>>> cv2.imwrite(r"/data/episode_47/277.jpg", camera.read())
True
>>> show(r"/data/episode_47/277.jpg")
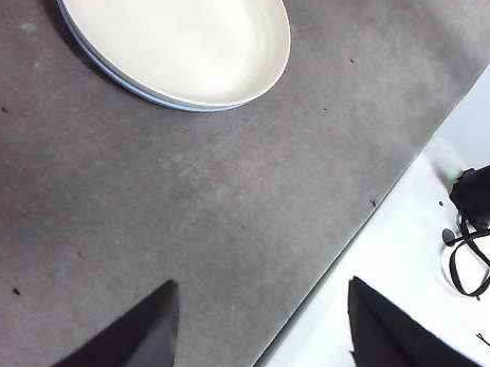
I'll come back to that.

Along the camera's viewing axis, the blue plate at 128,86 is 0.371m out.
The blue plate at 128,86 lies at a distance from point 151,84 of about 0.023m.
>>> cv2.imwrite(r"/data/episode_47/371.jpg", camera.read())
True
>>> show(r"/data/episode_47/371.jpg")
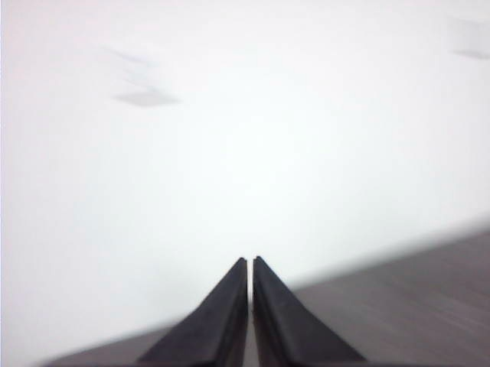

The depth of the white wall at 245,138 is 0.731m.
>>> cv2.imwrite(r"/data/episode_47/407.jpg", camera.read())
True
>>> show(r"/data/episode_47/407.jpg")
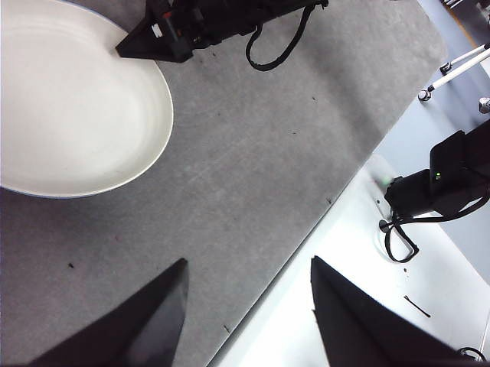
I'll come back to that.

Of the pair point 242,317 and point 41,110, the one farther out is point 242,317.
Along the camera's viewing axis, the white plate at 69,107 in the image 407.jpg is 0.325m out.
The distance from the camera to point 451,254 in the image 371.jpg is 0.906m.
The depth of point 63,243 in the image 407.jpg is 0.300m.
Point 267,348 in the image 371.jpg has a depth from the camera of 0.088m.
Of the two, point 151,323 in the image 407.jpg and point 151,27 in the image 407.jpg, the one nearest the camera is point 151,323 in the image 407.jpg.
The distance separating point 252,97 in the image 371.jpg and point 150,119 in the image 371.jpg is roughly 0.208m.
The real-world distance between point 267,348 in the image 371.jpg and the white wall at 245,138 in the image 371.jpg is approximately 0.658m.
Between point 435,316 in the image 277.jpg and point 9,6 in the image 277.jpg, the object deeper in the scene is point 435,316 in the image 277.jpg.
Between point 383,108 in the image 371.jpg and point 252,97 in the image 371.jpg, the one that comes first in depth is point 252,97 in the image 371.jpg.
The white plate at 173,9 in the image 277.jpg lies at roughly 0.425m from the camera.
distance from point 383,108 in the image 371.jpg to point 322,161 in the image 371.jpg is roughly 0.204m
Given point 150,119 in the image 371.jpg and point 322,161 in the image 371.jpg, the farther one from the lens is point 322,161 in the image 371.jpg.
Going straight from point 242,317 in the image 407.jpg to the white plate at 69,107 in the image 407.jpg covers 0.267m.
